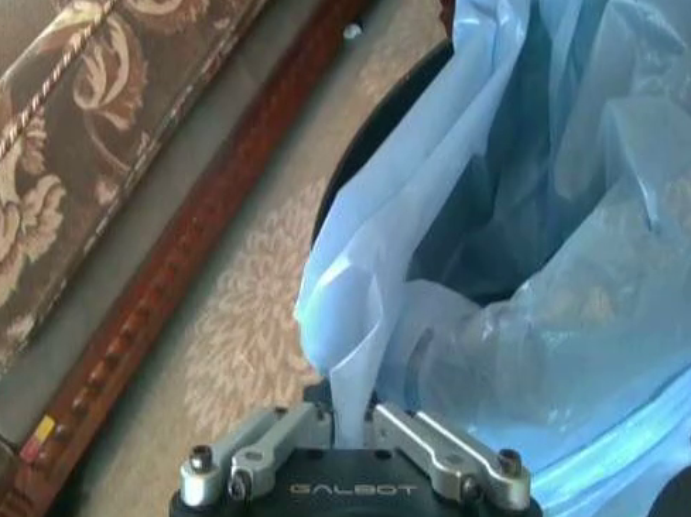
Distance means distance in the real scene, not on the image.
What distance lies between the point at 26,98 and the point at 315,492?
756mm

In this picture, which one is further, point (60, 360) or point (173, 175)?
point (173, 175)

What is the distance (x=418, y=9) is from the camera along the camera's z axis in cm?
114.0

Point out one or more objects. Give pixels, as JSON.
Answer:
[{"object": "garbage bag", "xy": [563, 256]}]

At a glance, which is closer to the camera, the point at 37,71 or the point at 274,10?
the point at 37,71

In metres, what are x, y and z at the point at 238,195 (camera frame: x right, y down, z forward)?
(-0.225, -0.099, 0.946)

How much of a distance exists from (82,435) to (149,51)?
0.50 metres

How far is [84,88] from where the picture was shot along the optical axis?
27.48 inches

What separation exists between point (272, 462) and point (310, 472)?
1.2cm

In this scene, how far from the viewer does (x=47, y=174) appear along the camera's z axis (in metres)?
0.66

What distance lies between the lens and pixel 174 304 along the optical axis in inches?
34.08

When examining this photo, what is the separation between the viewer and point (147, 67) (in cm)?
75.6

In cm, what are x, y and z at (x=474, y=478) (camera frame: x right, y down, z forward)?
(3.3, 4.3, 12.3)

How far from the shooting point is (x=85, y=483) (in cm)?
86.4

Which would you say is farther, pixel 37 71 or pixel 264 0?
pixel 264 0

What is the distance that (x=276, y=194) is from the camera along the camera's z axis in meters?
1.06

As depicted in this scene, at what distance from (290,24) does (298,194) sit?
0.990 feet

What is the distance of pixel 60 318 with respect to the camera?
0.73m
